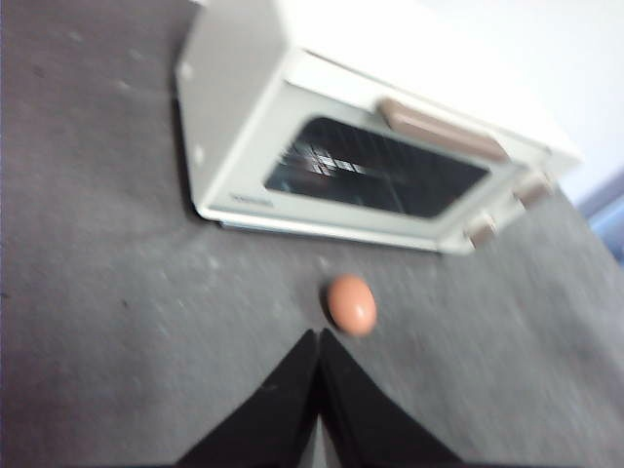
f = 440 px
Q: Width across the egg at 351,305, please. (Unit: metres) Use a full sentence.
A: The width of the egg at 351,305 is 0.045 metres.
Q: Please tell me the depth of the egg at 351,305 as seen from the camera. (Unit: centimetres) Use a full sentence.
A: Measured from the camera, the egg at 351,305 is 41.1 centimetres away.
